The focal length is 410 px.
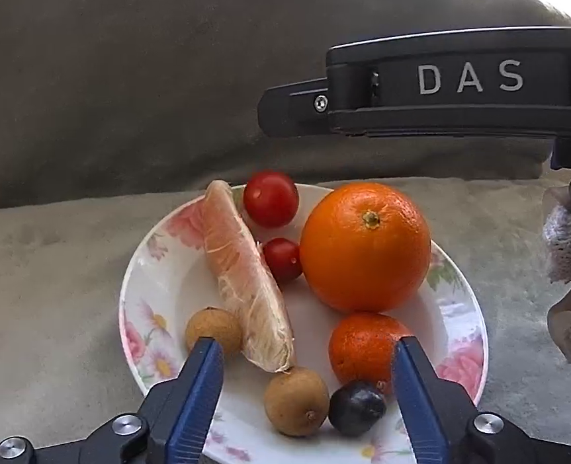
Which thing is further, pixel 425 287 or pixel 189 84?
pixel 189 84

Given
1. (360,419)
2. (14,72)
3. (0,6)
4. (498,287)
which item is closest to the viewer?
(360,419)

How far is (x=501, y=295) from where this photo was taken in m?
0.249

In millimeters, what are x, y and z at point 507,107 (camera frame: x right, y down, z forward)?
(40, -23, 64)

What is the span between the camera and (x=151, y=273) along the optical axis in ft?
0.615

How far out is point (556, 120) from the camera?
0.058m

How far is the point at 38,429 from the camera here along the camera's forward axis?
0.464ft

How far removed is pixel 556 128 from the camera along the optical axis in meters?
0.059

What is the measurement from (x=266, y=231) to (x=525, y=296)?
0.190 m

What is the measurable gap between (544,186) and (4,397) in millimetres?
505

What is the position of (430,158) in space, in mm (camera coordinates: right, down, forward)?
(133, -69, 356)

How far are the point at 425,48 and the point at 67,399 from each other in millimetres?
190

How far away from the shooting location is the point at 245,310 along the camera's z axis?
181 millimetres

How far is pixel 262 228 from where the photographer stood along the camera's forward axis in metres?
0.225

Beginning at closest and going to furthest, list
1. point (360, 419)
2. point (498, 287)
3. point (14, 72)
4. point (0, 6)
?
point (360, 419) → point (0, 6) → point (14, 72) → point (498, 287)

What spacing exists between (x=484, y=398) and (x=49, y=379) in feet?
0.728

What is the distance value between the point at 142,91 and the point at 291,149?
12.4cm

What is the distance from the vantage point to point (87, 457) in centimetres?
6.3

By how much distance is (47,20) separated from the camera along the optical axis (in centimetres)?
18.9

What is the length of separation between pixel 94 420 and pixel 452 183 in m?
0.338

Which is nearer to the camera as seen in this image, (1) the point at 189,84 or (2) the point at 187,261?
(2) the point at 187,261

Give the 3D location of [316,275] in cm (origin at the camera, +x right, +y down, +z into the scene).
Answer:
(1.4, 2.0, 18.7)

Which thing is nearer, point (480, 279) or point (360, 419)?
point (360, 419)
